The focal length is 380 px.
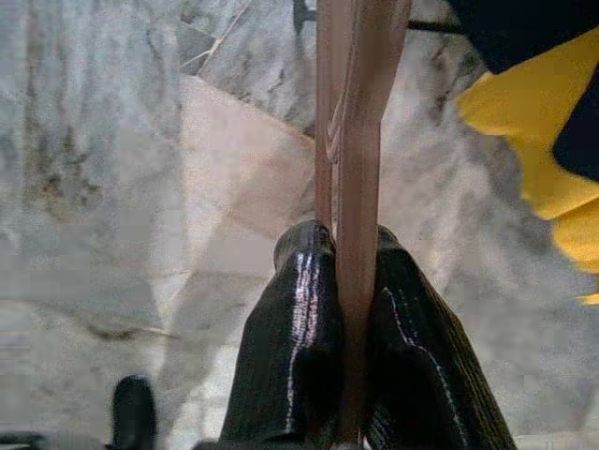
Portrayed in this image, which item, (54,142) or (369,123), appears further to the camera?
(54,142)

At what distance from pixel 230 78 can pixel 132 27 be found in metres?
0.243

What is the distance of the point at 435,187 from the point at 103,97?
0.685 meters

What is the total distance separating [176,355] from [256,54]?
60.3 centimetres

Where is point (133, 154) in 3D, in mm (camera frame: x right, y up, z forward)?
(-324, 129, 735)

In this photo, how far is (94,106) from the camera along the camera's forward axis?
75.7 centimetres

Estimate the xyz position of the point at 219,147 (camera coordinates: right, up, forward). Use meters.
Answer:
(-0.156, 0.142, 0.738)

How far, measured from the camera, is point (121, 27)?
0.792 m

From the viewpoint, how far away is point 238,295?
2.253 feet

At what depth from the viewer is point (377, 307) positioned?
0.062 m

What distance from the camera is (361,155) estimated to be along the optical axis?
6.2 cm

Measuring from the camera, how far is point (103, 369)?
660 mm

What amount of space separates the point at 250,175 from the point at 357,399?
679 mm

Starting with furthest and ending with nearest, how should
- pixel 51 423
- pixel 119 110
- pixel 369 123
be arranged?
1. pixel 119 110
2. pixel 51 423
3. pixel 369 123

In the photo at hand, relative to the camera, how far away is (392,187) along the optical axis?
73.1 cm

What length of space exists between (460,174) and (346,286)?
749 mm

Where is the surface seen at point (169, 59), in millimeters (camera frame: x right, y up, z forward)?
(-267, 331, 775)

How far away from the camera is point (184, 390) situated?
657 millimetres

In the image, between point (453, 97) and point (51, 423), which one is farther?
point (453, 97)

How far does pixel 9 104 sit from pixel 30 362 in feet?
1.652

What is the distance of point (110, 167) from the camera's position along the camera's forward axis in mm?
730

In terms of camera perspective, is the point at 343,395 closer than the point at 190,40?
Yes

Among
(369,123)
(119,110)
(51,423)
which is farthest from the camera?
(119,110)
